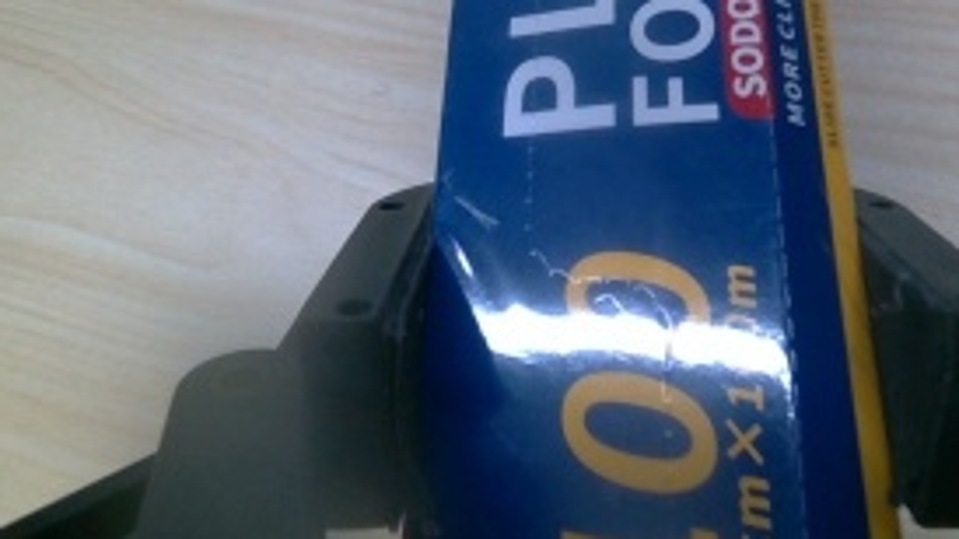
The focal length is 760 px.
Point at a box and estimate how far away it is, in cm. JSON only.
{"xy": [656, 470], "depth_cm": 7.1}
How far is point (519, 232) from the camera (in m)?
0.08
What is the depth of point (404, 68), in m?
0.17
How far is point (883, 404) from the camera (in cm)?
7.9
